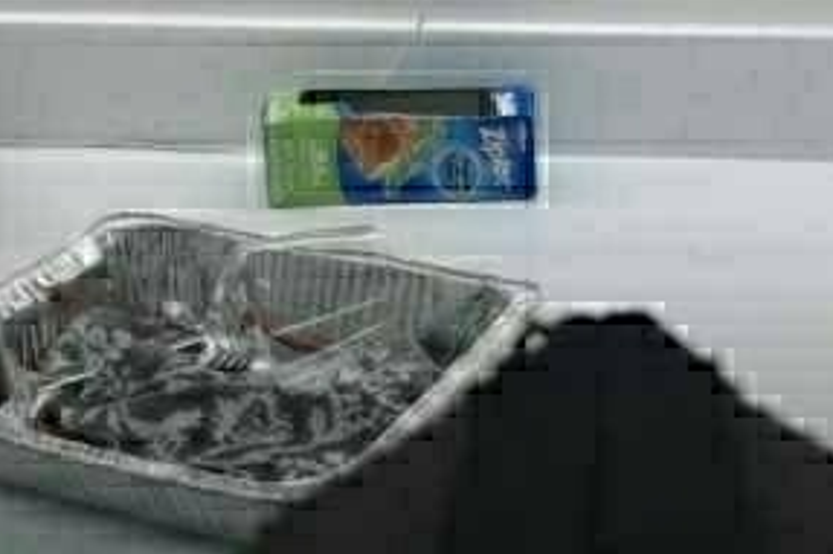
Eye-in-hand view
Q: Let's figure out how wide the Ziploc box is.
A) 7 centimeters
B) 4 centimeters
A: A
